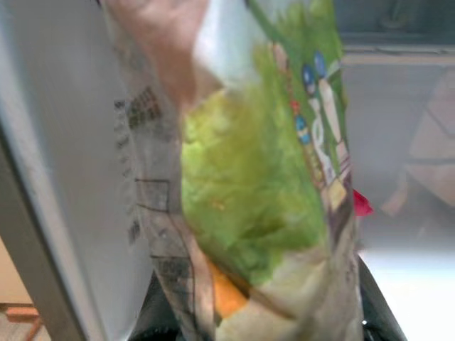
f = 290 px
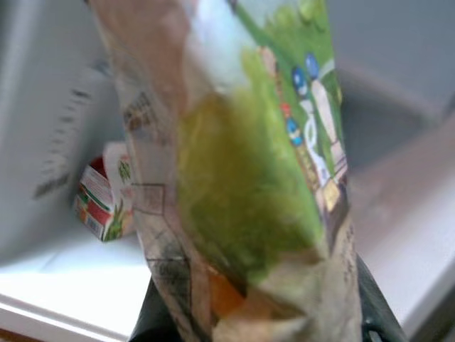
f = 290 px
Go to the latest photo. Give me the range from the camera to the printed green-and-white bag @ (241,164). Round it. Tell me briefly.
Roughly 2 in.
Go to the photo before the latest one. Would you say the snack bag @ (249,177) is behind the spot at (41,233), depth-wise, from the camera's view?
no
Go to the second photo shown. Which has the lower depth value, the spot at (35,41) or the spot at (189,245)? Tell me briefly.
Closer: the spot at (189,245)
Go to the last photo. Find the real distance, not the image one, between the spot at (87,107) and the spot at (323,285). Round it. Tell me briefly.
roughly 11 in
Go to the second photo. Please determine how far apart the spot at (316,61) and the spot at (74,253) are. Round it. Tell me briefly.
Just about 13 in.
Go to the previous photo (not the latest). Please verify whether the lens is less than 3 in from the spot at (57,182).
no
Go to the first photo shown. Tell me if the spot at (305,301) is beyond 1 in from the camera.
yes
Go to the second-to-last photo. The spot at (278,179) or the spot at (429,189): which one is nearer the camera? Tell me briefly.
The nearer one is the spot at (278,179).
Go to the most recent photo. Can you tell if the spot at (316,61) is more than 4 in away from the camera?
no
